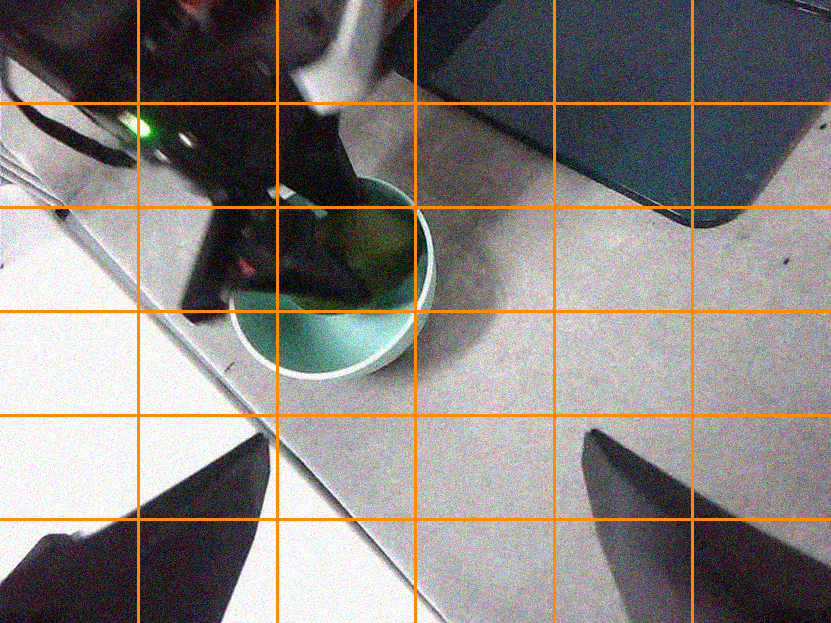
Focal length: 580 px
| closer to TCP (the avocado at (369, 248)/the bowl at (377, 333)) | The avocado. |
